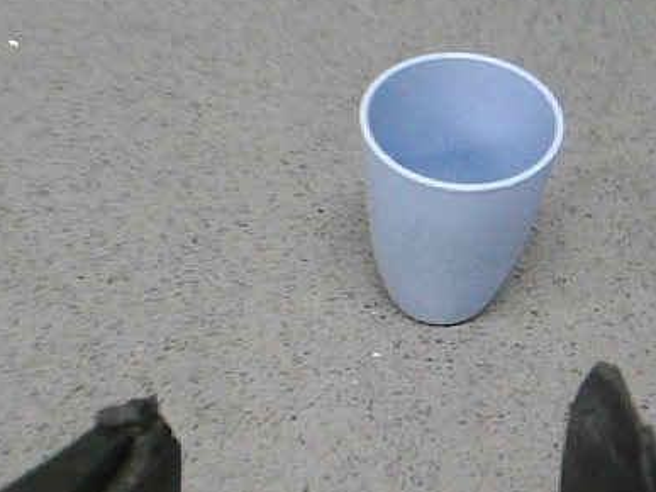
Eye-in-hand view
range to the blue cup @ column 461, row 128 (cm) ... 36
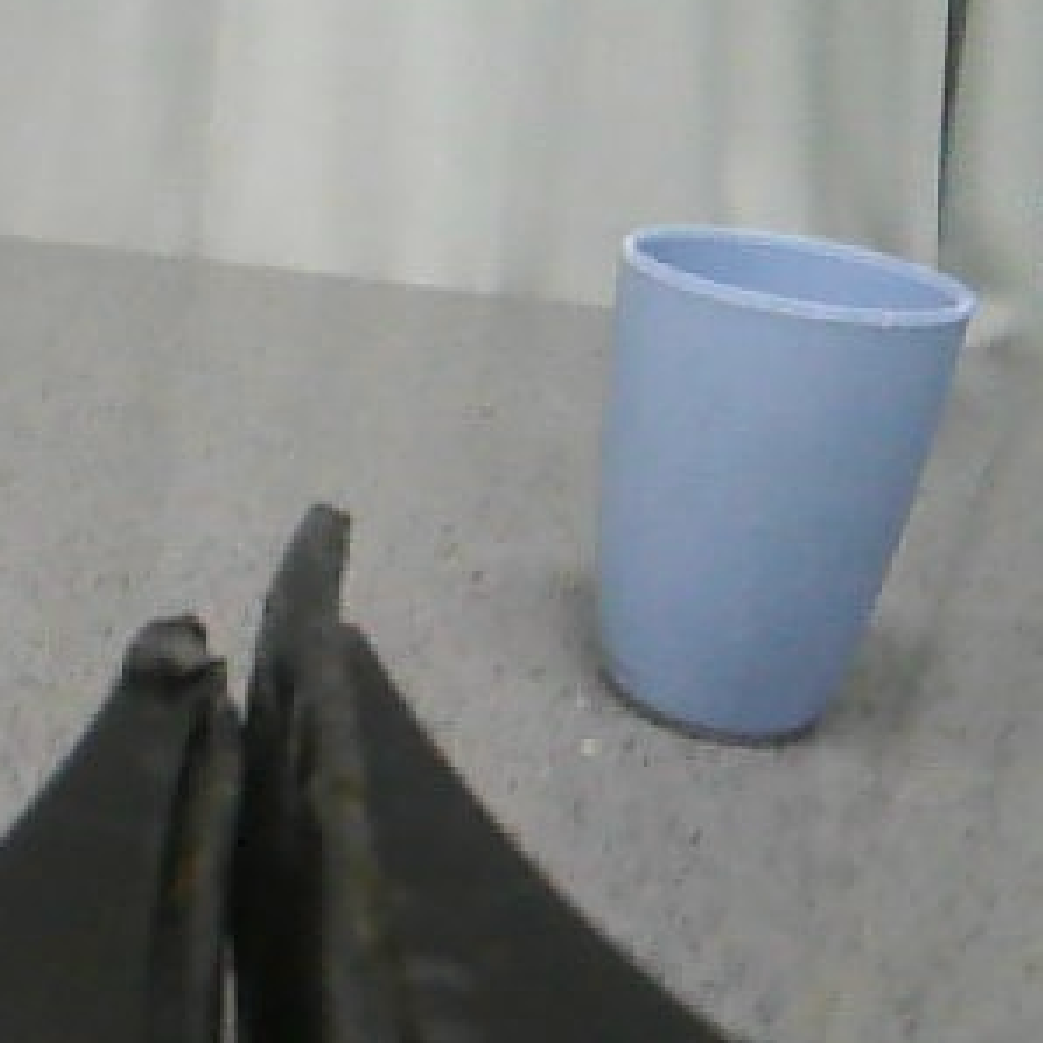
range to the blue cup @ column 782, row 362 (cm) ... 37
